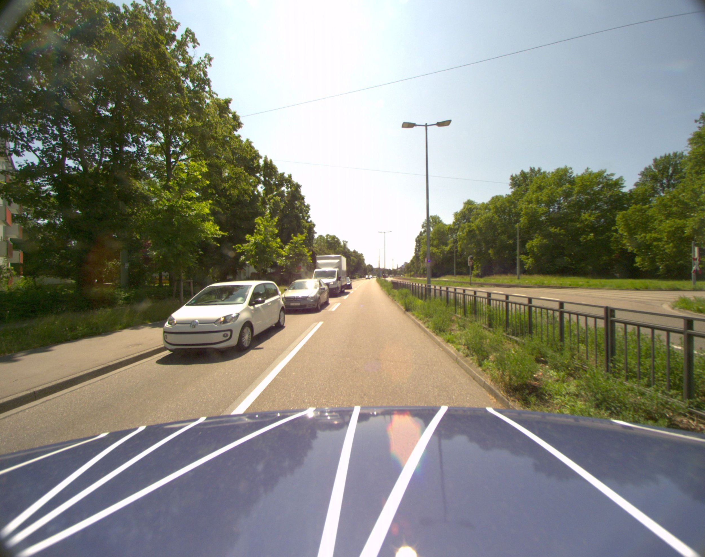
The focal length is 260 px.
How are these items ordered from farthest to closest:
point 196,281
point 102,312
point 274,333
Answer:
point 196,281, point 102,312, point 274,333

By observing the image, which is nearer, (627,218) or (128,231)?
(128,231)

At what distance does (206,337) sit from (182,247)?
718 centimetres

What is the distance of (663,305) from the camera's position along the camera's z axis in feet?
38.2

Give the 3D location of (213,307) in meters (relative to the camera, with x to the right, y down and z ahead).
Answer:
(-3.75, 0.77, 7.01)

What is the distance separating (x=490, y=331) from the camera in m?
5.69

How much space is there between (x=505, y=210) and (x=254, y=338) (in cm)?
7484

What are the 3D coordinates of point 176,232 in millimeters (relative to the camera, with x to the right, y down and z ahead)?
(-7424, -1953, 11018)

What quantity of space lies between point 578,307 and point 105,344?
17568 millimetres

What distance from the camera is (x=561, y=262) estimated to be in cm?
4927

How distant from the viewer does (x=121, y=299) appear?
1223 centimetres

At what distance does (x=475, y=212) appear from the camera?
231 ft

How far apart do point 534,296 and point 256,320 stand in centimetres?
1882

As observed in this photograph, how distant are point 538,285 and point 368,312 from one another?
88.7ft

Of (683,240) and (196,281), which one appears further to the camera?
(683,240)

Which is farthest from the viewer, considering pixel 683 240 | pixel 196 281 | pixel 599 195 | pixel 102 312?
pixel 599 195

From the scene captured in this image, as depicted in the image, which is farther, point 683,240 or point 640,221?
point 640,221

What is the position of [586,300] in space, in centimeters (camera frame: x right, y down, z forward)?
(1306, 125, 1409)

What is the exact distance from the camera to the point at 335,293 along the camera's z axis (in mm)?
18686

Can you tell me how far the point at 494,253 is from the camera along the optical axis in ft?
195

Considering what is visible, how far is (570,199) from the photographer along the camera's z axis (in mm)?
56742

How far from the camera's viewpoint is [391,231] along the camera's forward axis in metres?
42.6

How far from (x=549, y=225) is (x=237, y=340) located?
7587 cm
